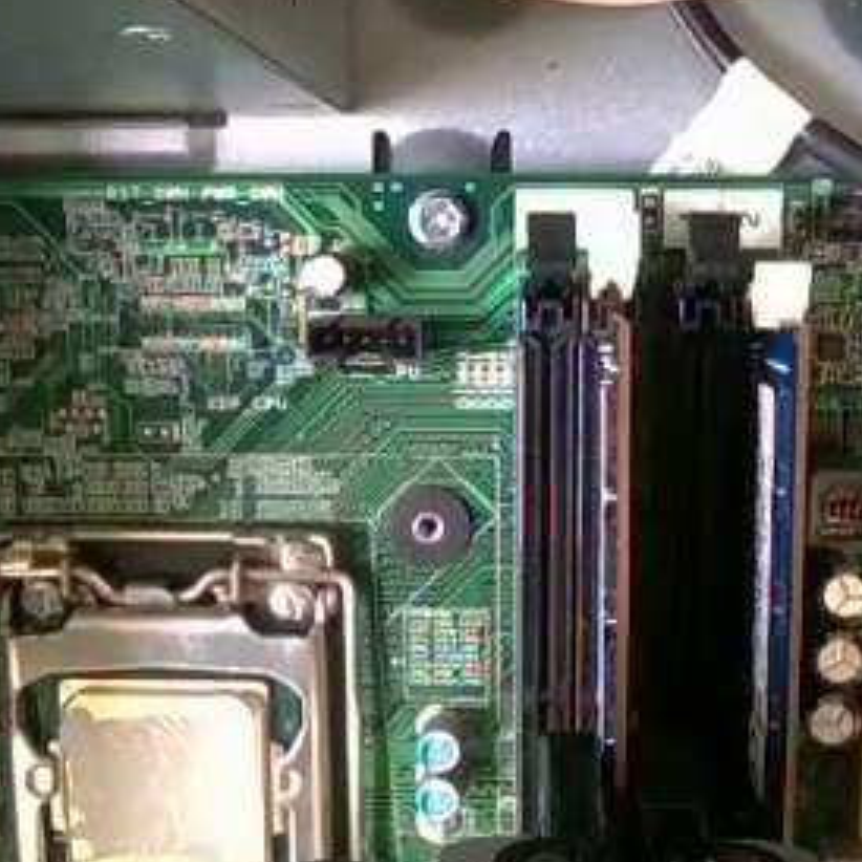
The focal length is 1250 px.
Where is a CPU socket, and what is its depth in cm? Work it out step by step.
Pixel: (177, 659)
Endpoints: (8, 753), (353, 717)
Apparent span = √((353 − 8)² + (753 − 717)²) = 347 px
Actual span ≈ 4.9 cm
Depth = focal length × actual span / apparent span = 1250 × 4.9 / 347 = 17.7 cm
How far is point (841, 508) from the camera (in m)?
0.171
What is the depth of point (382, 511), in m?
0.178
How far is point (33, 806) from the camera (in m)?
0.179
